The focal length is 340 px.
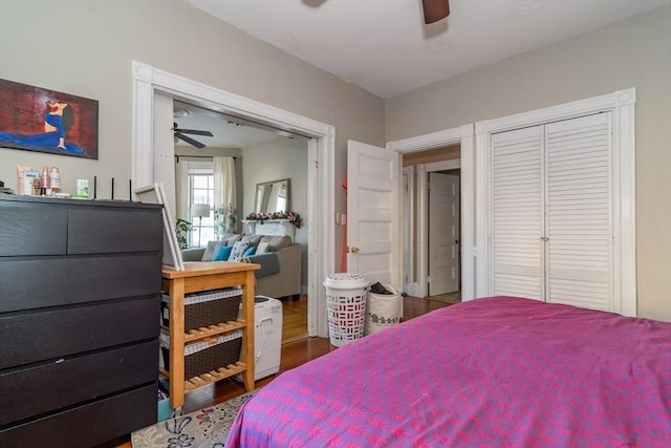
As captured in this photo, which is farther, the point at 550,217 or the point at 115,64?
the point at 550,217

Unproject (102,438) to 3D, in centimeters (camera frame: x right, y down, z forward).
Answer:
(-108, 99, 157)

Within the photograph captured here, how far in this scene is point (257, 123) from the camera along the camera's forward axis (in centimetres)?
294

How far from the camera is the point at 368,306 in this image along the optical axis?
3.30 m

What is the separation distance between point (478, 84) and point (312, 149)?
69.1 inches

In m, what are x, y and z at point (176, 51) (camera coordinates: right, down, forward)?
(-1.09, -1.18, 2.32)

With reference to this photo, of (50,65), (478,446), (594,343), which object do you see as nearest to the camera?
(478,446)

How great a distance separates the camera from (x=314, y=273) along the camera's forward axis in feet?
11.1

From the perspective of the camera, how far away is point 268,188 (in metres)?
6.35

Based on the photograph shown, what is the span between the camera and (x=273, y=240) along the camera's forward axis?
507cm

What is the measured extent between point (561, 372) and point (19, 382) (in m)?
1.95

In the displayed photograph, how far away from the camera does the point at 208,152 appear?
688 centimetres

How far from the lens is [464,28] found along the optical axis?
267 centimetres

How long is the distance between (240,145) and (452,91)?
14.7 feet

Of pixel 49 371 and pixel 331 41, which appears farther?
pixel 331 41

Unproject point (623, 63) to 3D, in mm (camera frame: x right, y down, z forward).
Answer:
(2193, -1222, 2580)

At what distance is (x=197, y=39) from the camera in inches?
95.7

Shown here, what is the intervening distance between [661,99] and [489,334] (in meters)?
2.45

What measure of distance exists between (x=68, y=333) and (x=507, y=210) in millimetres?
3311

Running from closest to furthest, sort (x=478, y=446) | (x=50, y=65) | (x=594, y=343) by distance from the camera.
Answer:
(x=478, y=446)
(x=594, y=343)
(x=50, y=65)

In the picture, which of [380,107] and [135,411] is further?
[380,107]

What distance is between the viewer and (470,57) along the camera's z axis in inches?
123

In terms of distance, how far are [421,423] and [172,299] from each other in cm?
155
